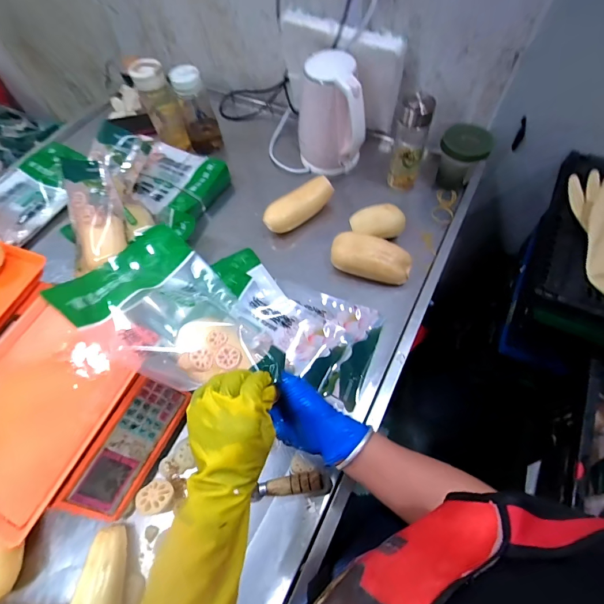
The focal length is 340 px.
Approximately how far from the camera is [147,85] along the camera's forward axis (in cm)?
74.7

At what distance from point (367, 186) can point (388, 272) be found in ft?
0.887

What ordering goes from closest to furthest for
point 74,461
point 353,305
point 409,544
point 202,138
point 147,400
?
point 409,544, point 74,461, point 147,400, point 353,305, point 202,138

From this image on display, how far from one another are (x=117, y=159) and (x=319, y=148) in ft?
1.387

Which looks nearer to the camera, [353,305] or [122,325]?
[122,325]

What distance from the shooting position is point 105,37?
1009 millimetres

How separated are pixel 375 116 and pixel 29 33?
1.232 metres

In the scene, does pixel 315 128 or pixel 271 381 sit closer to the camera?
pixel 271 381

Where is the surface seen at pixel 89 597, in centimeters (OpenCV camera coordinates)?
(-27.0, 37.6, 43.8)

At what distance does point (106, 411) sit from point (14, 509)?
14.6 centimetres

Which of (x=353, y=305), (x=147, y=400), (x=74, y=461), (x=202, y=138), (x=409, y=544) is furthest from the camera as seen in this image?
(x=202, y=138)

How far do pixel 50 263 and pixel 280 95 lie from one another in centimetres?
69.2

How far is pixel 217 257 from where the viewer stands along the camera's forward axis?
76.3cm

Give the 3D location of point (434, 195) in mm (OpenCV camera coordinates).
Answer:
(290, -233, 752)

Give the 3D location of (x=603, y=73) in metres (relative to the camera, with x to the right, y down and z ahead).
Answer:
(0.653, -0.495, 0.747)

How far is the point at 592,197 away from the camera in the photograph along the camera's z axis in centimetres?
57.2

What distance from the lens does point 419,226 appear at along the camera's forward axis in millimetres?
728

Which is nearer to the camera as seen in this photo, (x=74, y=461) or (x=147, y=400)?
(x=74, y=461)

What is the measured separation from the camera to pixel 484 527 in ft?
0.796

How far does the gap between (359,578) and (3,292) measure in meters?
0.686

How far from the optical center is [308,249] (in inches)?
29.75

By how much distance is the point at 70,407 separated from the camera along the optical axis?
48.3cm

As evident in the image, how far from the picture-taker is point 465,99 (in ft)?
2.247
